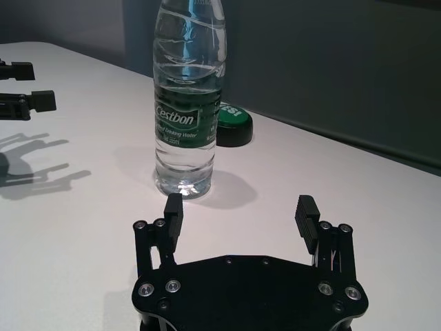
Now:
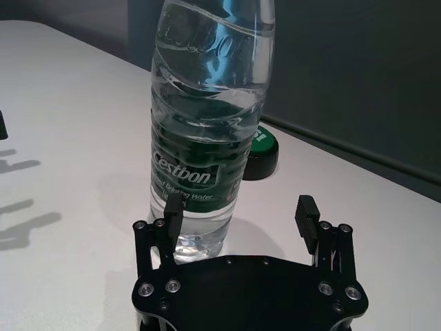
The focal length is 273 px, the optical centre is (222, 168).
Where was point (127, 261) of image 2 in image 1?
[141, 196]
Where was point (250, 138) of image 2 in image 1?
[217, 93]
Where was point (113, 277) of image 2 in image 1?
[132, 205]
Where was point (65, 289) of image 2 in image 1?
[100, 211]
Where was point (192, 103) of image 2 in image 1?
[178, 68]
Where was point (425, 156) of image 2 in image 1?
[390, 135]
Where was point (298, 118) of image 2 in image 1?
[278, 111]
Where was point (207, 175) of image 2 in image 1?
[191, 118]
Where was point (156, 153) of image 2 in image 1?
[158, 107]
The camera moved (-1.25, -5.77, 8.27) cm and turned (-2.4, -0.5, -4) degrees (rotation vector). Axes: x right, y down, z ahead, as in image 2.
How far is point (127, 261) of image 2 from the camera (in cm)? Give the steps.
Match in image 1: (141, 196)
Lens distortion: small
With the camera's turn undone = (141, 196) rotated by (2.4, 0.5, 4) degrees = (142, 179)
Parallax in y = 179 - 261 = -82 px
Pixels from centre = 179 - 168 = 11 px
Depth = (focal length * move down - pixels from centre * move ahead) / parallax = (273 * (-5.77) - 11 * 8.27) / (-82) = (-1575.21 - 90.97) / (-82) = -1666.18 / (-82) = 20.3 cm
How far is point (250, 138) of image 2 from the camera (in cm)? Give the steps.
Match in image 1: (217, 93)
Lens distortion: small
With the camera's turn undone = (217, 93) rotated by (2.4, 0.5, 4) degrees = (225, 80)
Parallax in y = 80 - 138 = -58 px
Pixels from centre = 80 - 168 = -88 px
Depth = (focal length * move down - pixels from centre * move ahead) / parallax = (273 * (-5.77) - (-88) * 8.27) / (-58) = (-1575.21 - (-727.76)) / (-58) = -847.45 / (-58) = 14.6 cm
